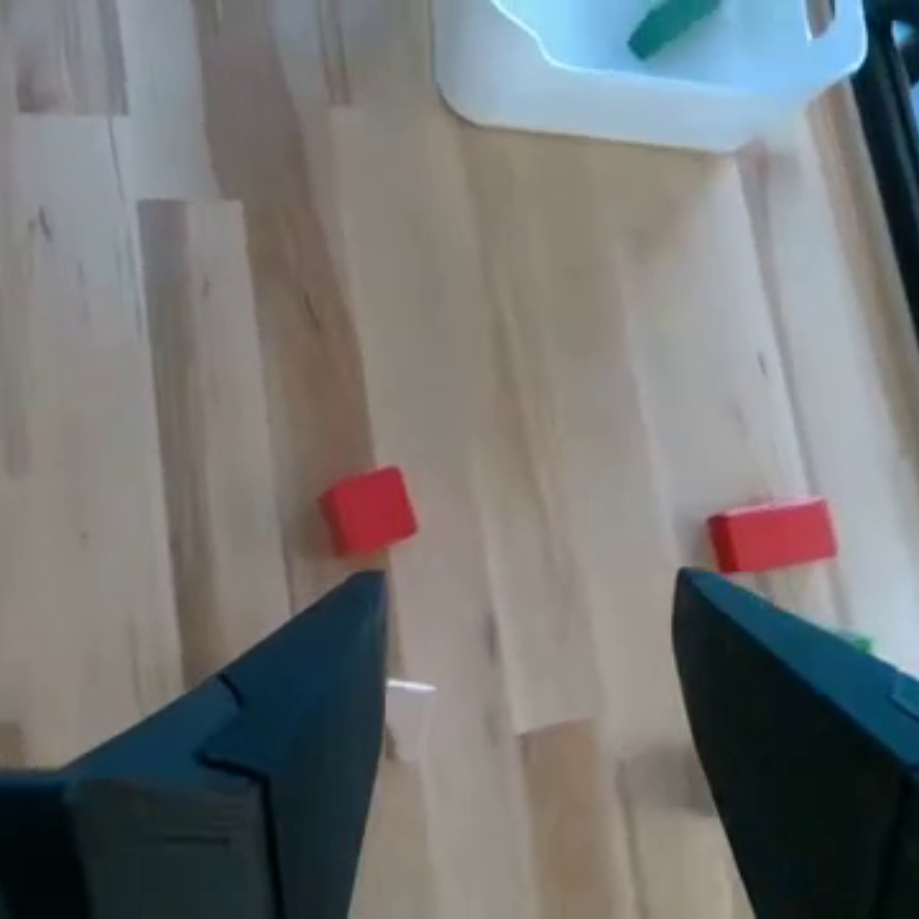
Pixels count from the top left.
How far do I shift left or right to line up with the small red cube?
(A) 5 centimetres to the left
(B) 5 centimetres to the right
Answer: A
Along the direction of approach, how far does the small red cube lie ahead of the tips?
(A) 20 centimetres
(B) 32 centimetres
Answer: A
